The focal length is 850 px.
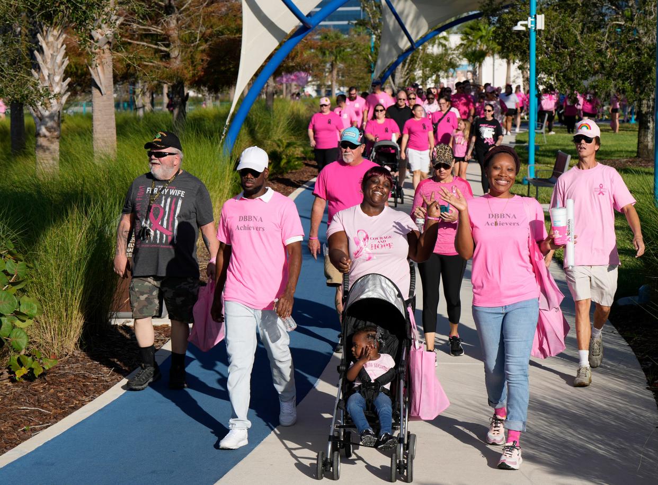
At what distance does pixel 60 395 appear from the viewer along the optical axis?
269 inches

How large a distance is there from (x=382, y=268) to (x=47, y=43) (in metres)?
9.93

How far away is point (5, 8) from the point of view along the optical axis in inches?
394

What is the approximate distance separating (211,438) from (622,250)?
8063 mm

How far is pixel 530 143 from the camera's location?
687 inches

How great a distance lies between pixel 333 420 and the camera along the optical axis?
515cm

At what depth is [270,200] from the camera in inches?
232

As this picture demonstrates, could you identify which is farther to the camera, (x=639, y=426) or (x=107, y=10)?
(x=107, y=10)

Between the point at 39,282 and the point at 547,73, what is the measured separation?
56.4 feet

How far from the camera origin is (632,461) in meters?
5.32

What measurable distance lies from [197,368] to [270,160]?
13921 millimetres

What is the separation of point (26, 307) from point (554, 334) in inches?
167

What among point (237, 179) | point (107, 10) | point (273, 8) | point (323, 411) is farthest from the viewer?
point (273, 8)

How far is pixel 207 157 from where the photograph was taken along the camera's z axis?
14.0 m

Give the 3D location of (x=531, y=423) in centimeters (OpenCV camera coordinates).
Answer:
(145, 129, 606)

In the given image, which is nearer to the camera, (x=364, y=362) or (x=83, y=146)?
(x=364, y=362)

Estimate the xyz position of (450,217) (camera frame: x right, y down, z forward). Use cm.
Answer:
(74, -15, 517)

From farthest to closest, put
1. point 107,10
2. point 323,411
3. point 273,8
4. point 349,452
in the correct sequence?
point 273,8 → point 107,10 → point 323,411 → point 349,452

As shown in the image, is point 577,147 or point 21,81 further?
point 21,81

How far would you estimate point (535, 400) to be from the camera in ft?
21.5

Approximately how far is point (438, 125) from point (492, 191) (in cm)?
1094

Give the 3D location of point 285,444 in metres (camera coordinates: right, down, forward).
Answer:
(-0.29, 1.38, 5.79)

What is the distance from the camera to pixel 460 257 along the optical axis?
7.89 meters
